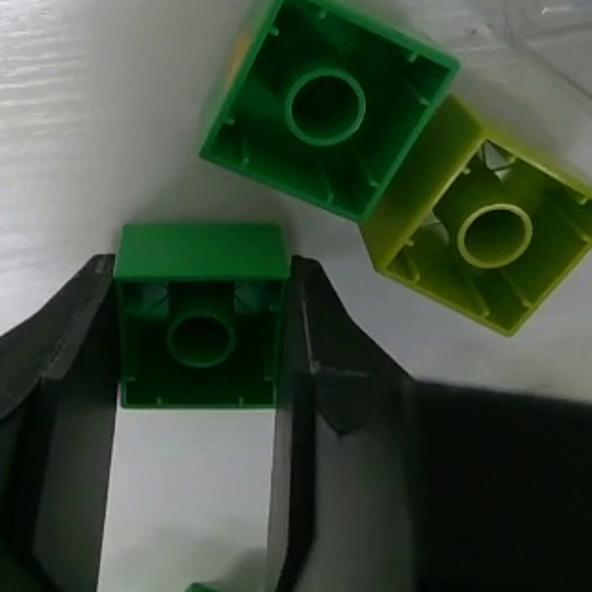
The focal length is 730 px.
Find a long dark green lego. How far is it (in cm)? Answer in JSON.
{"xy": [320, 102], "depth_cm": 12.4}
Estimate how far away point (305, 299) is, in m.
0.122
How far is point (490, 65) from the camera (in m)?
0.137
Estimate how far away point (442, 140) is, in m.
0.128
